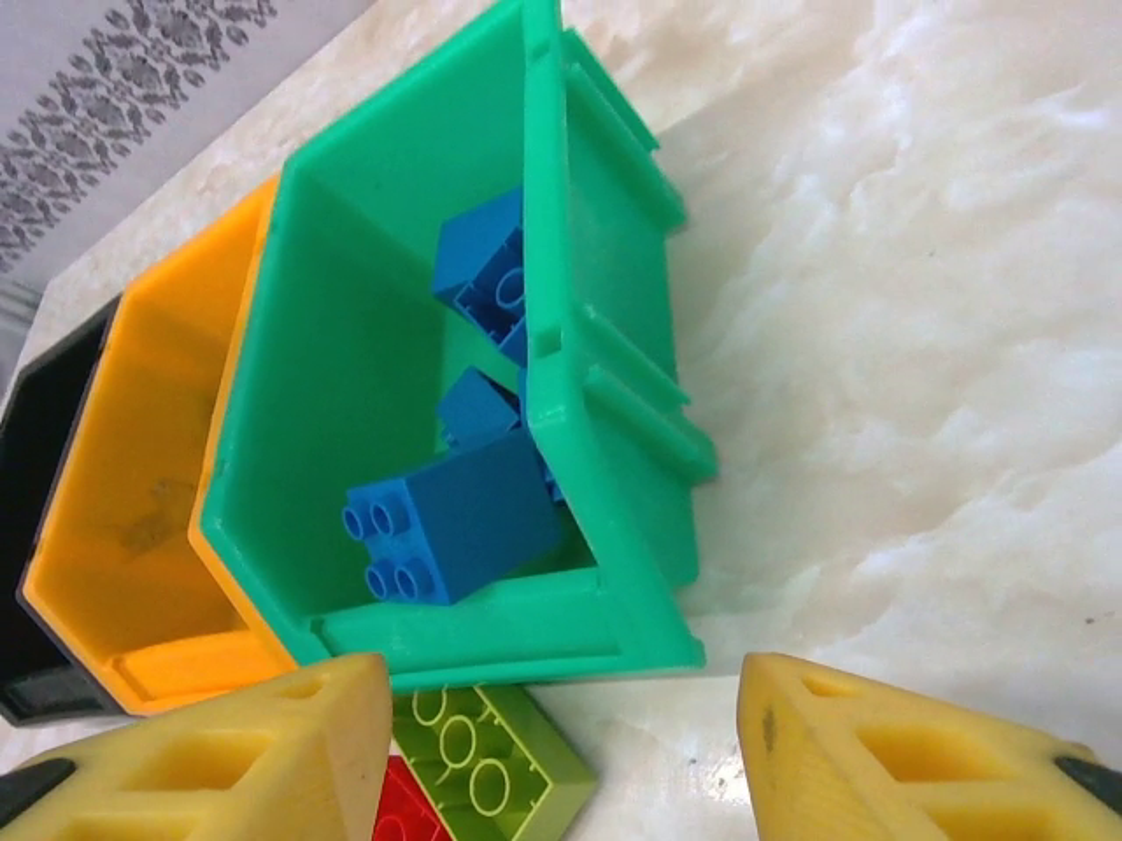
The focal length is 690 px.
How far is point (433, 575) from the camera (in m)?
0.158
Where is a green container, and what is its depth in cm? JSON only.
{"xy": [353, 354], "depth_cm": 23.8}
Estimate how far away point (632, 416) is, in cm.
14.7
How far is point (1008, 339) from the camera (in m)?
0.159
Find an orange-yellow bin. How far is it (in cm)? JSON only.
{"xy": [158, 621], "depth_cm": 27.7}
